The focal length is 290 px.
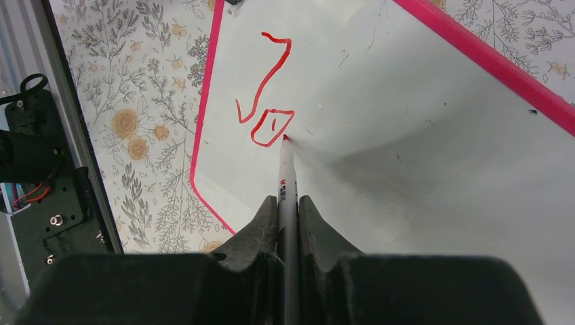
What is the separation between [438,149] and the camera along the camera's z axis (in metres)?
0.132

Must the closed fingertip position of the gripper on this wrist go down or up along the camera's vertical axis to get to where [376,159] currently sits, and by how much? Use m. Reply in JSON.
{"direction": "up", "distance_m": 0.022}

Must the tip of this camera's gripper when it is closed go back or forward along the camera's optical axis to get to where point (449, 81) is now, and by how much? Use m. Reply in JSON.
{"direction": "back", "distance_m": 0.035}

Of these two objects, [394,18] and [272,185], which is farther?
[272,185]

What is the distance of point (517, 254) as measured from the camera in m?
0.135

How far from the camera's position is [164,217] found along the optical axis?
0.366 m

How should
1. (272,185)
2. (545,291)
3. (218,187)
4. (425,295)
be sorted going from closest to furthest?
(425,295), (545,291), (272,185), (218,187)

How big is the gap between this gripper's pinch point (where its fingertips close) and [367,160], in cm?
4.9

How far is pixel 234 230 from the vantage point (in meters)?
0.319

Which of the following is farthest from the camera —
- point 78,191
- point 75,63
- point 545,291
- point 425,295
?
point 75,63

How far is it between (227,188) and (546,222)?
0.752 ft

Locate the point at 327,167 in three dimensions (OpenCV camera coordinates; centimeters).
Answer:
(2.3, 0.1, 18.2)

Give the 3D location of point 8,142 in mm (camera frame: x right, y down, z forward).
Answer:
(-320, -27, 330)

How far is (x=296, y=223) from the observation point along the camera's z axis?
4.14 inches

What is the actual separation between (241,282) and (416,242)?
0.508 feet

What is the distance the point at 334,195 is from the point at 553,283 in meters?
0.114

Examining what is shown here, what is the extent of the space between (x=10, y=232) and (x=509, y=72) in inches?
22.11

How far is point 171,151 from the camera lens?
374 millimetres

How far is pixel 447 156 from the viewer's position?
131 mm

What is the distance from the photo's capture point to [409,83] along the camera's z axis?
0.125 m

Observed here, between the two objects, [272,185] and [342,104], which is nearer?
[342,104]

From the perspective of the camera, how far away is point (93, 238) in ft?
1.239

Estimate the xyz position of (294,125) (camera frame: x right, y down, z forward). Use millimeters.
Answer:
(3, -25, 182)

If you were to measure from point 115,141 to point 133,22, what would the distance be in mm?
167

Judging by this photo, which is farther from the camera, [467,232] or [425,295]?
[467,232]

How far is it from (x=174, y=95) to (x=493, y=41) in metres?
0.386

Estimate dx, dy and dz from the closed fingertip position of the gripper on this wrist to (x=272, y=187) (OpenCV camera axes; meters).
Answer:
(-0.013, -0.002, 0.082)
